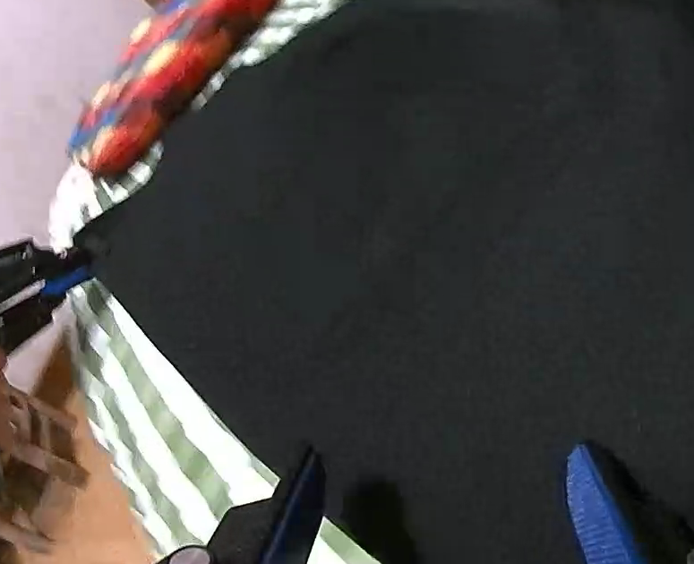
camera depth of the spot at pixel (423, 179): 0.182 m.
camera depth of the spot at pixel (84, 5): 1.476 m.
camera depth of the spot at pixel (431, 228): 0.170 m.
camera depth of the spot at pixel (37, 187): 1.572 m.
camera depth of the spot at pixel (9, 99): 1.430 m.
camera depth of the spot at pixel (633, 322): 0.113 m.
